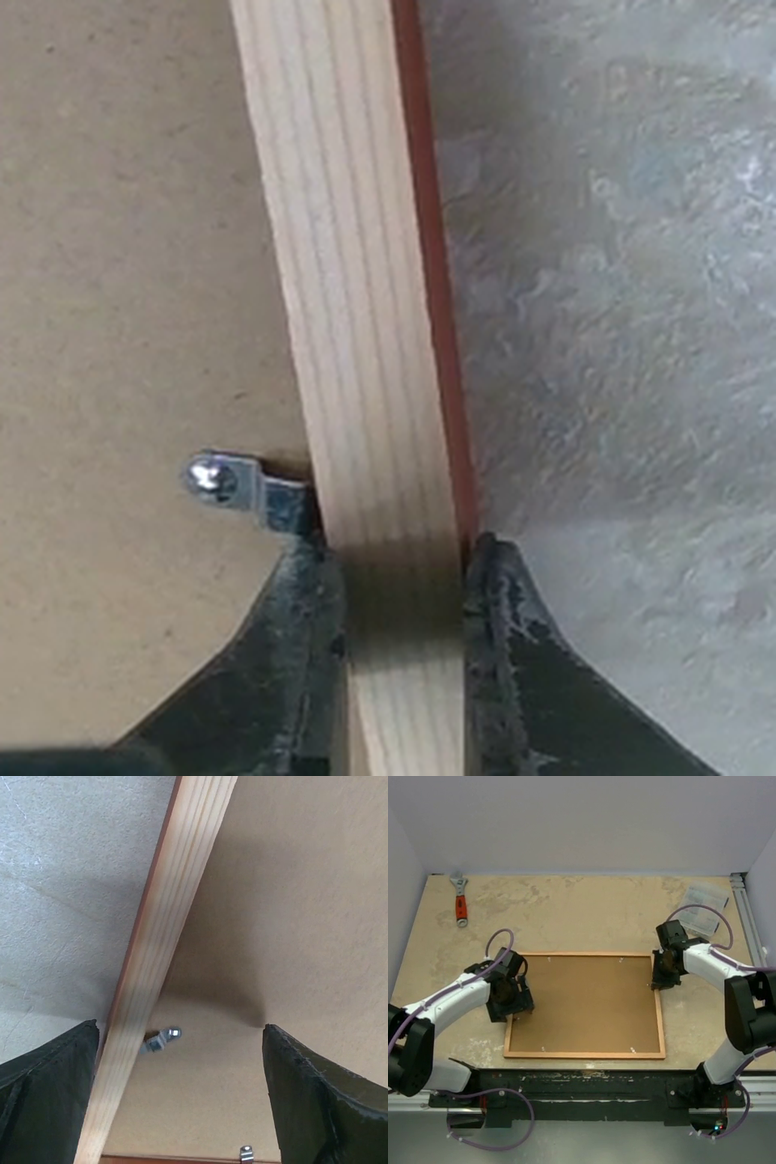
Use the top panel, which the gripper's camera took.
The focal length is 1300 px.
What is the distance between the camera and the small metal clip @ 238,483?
About 0.160 meters
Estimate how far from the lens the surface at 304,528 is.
About 0.160 meters
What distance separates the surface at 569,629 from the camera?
About 0.166 meters
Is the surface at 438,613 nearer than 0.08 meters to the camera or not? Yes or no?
No
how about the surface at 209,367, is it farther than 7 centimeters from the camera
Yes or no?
Yes
